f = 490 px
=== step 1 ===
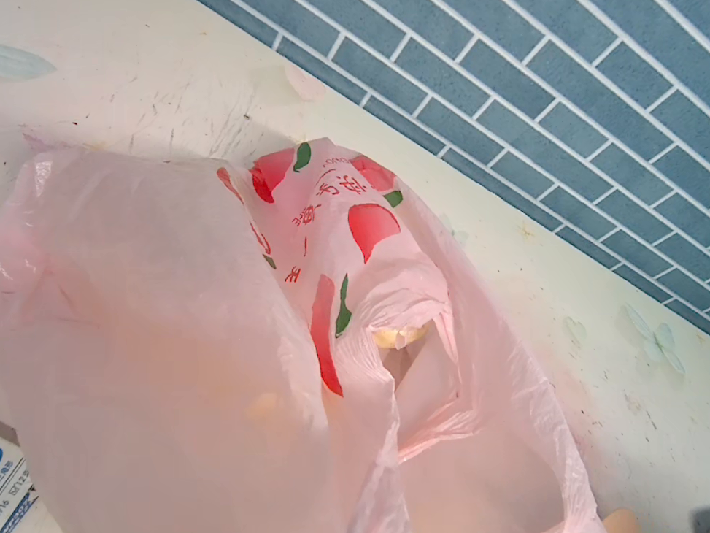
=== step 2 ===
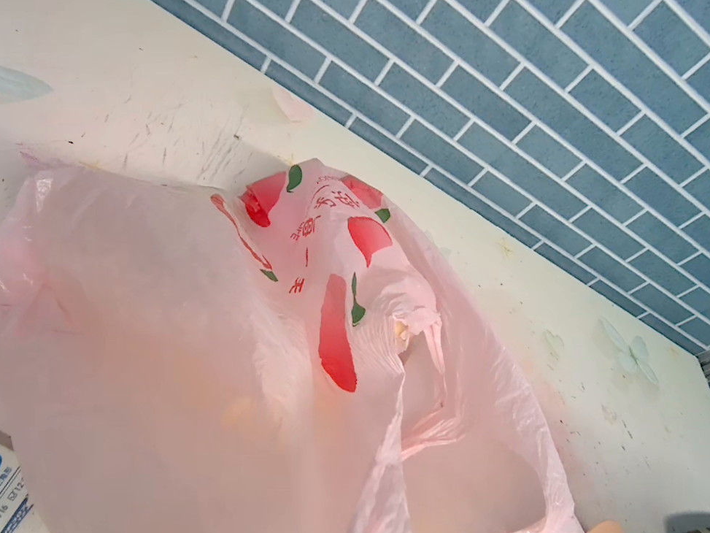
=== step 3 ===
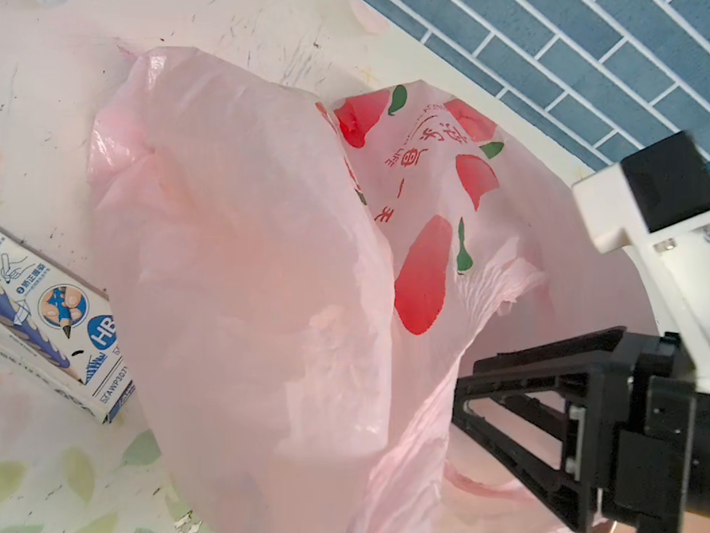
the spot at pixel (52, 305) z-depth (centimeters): 25
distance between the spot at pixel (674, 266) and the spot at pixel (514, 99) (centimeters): 54
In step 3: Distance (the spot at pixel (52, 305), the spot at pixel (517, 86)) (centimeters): 58
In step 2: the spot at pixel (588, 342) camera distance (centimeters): 68
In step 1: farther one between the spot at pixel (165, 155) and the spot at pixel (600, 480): spot at pixel (600, 480)
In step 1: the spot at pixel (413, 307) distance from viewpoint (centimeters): 27
